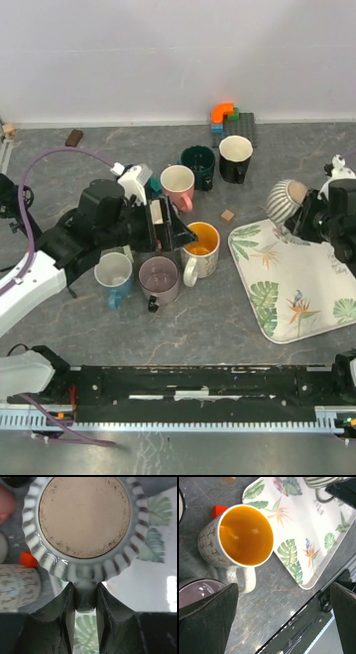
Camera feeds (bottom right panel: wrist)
Hey, is the lilac mug at (x=189, y=591) within 8.9 cm of your fingertips right now? Yes or no?
No

